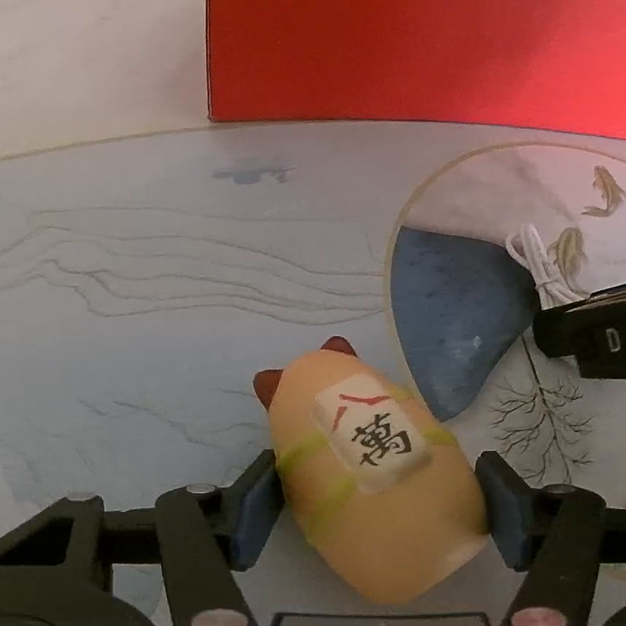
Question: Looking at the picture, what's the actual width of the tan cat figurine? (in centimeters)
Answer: 4.1

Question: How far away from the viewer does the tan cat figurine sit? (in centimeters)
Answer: 11.8

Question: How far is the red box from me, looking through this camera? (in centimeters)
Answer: 21.5

